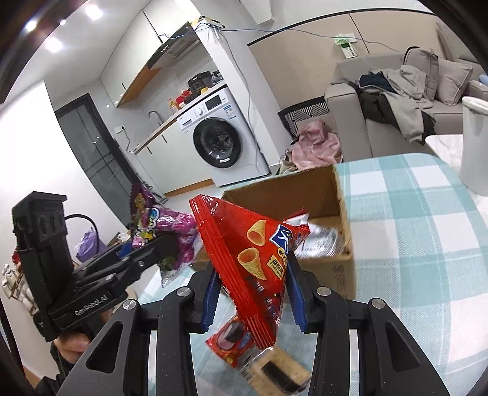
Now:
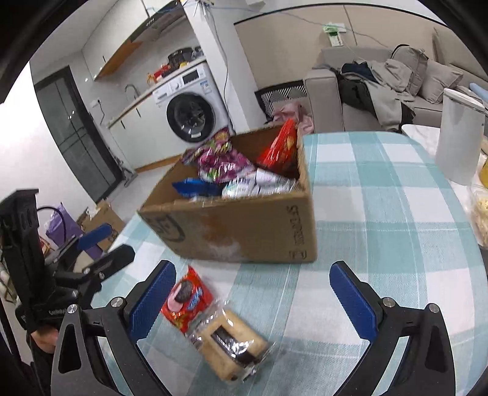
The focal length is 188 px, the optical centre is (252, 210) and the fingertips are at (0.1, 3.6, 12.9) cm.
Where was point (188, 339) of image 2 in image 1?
[239, 372]
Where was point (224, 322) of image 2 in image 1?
[272, 358]
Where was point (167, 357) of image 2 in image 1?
[214, 386]
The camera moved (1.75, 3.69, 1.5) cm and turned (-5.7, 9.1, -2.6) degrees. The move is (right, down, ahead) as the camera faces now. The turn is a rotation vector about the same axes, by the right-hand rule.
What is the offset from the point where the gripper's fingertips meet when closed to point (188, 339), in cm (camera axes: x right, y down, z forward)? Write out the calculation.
Match in image 1: (239, 372)
Lens distortion: too large to triangulate
Depth by eye: about 16.4 cm
Right of the camera: about -7.1 cm
Down from the camera: about 14.2 cm
From the fingertips = (right, down, depth) - fingertips = (-7.1, 14.2, 16.4) - (0.1, 3.6, 12.9) = (-7.2, 10.6, 3.5) cm
Between the fingers? no
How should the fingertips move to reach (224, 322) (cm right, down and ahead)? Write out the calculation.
Match in image 1: (272, 358)
Lens distortion: too large to triangulate
Depth by eye: about 16.9 cm
Right of the camera: about -3.0 cm
Down from the camera: about 11.6 cm
From the fingertips = (right, down, depth) - fingertips = (-3.0, 11.6, 16.9) - (0.1, 3.6, 12.9) = (-3.1, 8.0, 4.0) cm
Between the fingers? no
